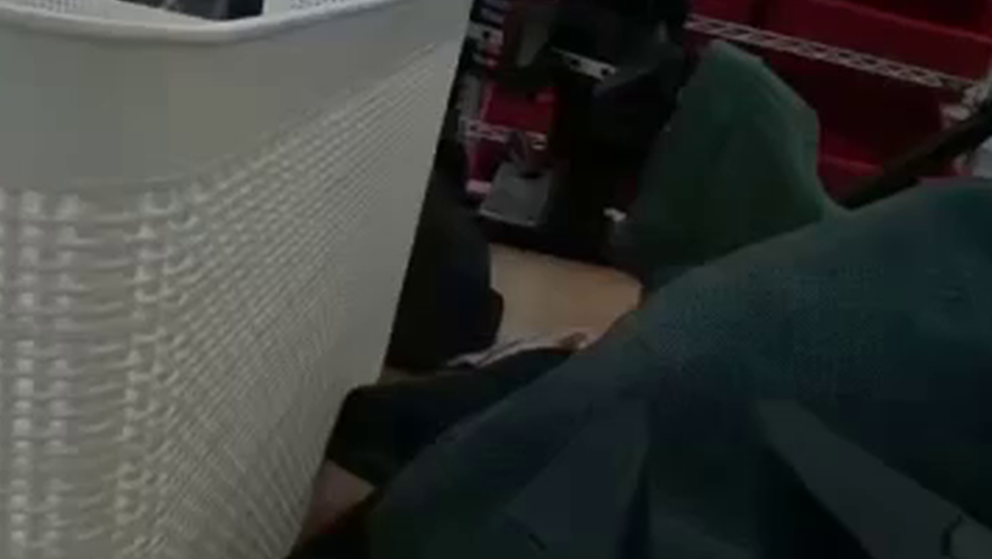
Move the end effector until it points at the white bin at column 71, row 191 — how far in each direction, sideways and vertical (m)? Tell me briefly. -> Approximately 0.090 m left and 0.024 m up.
